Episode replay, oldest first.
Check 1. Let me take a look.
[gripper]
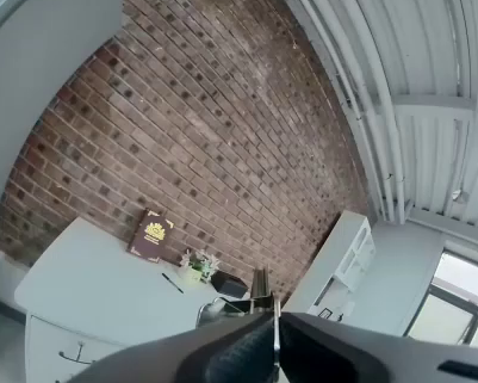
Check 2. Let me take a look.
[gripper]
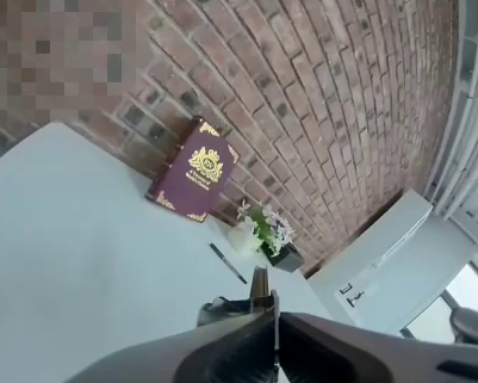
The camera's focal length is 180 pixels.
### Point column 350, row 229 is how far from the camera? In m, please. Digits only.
1.24

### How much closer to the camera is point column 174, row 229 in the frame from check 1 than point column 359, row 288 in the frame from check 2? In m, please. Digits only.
0.50

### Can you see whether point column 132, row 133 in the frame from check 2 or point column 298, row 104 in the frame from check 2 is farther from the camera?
point column 298, row 104 in the frame from check 2

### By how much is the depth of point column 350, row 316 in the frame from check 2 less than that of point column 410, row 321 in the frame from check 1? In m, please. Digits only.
0.22

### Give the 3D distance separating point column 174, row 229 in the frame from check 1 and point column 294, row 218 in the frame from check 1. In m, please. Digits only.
0.92

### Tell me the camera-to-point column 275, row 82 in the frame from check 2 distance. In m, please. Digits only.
0.47

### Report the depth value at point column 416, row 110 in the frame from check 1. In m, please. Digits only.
1.02

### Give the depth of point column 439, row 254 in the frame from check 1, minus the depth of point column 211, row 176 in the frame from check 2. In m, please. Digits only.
0.92

